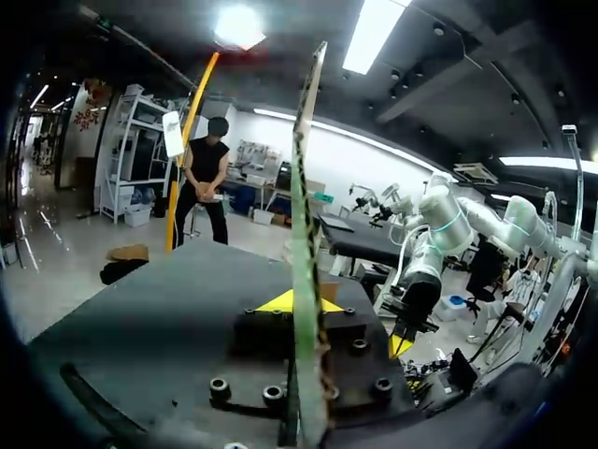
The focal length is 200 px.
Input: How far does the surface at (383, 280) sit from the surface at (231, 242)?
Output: That's roughly 2.09 m.
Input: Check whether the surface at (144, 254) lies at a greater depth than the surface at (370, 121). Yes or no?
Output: no
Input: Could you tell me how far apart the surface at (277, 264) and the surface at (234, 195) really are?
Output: Somewhere around 4.00 m.
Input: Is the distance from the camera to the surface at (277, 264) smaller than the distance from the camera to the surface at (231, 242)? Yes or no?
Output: yes
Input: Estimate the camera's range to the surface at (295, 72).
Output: 3.15 m from the camera.
